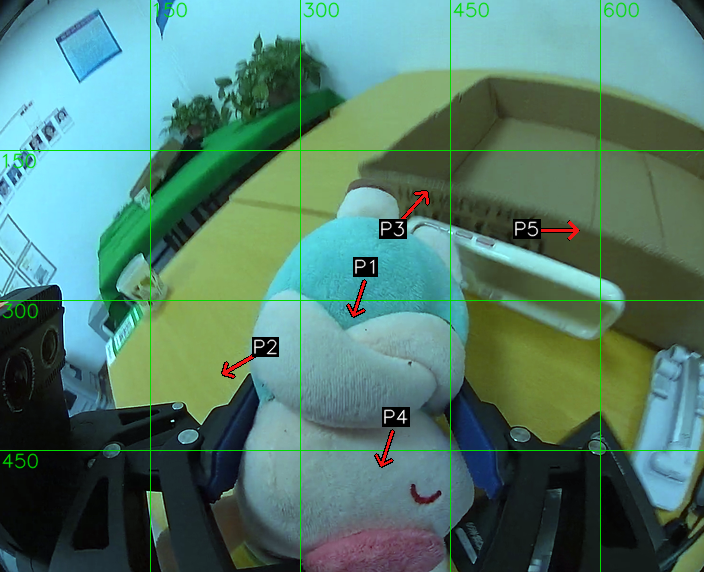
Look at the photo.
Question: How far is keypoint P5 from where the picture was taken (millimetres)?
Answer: around 129 mm

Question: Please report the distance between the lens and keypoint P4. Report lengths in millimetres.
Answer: around 70 mm

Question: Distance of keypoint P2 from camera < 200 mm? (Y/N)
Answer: N

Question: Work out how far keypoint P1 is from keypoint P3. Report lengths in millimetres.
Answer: around 135 mm

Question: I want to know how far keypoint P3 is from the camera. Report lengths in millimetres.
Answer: around 192 mm

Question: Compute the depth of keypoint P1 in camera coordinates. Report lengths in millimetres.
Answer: around 91 mm

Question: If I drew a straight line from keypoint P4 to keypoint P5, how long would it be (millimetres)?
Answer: around 159 mm

